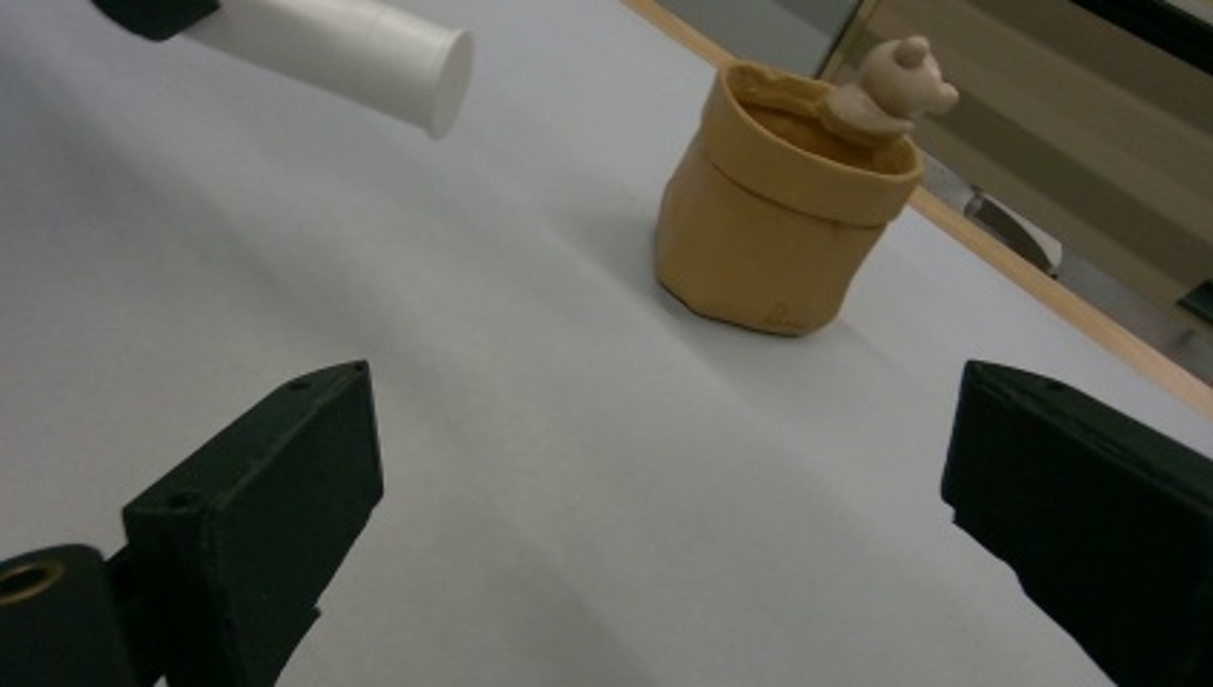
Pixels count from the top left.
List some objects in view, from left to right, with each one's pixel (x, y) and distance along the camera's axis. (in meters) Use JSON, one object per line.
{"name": "brown pot", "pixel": [768, 216], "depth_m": 0.202}
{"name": "beige bear figurine", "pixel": [899, 81], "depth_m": 0.207}

